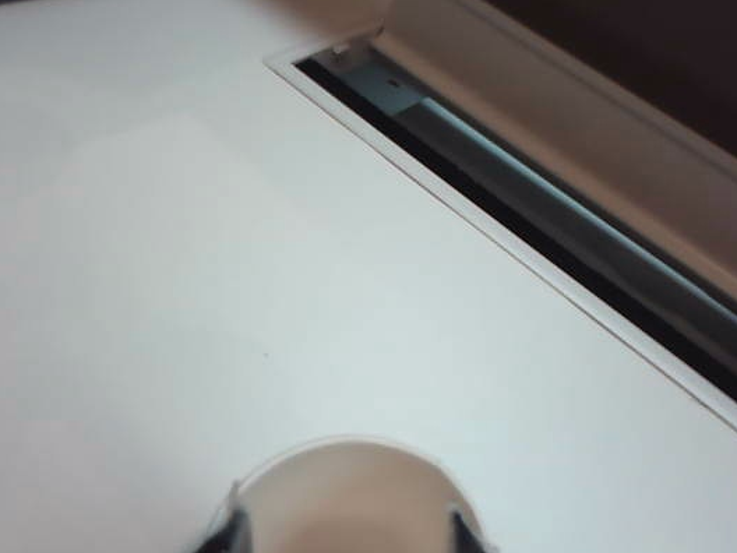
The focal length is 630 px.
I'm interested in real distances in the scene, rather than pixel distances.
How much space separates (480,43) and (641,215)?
0.155 meters

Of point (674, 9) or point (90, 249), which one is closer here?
point (90, 249)

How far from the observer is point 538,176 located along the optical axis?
0.399 meters

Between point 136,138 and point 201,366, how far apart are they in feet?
0.497

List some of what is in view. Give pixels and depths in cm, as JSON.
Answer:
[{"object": "paper cup", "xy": [348, 528], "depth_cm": 21.1}]

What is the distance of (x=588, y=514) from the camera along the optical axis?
10.39 inches

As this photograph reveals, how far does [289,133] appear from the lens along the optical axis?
38.5 centimetres

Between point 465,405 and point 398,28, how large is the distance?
29.9cm

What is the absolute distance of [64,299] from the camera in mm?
291

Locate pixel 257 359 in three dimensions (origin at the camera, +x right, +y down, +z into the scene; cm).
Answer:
(-4.9, 3.7, 28.6)

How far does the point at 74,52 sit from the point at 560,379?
343mm

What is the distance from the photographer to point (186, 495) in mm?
246

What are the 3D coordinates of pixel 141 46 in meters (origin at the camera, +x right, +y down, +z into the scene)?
(-0.144, -0.146, 0.414)

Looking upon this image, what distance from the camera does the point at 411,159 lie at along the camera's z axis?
38.6cm

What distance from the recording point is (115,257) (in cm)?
30.9

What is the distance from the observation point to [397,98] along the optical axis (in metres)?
0.425

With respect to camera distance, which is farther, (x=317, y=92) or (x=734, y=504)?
(x=317, y=92)

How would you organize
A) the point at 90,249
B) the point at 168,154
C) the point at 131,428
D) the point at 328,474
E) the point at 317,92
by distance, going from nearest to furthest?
the point at 328,474 < the point at 131,428 < the point at 90,249 < the point at 168,154 < the point at 317,92
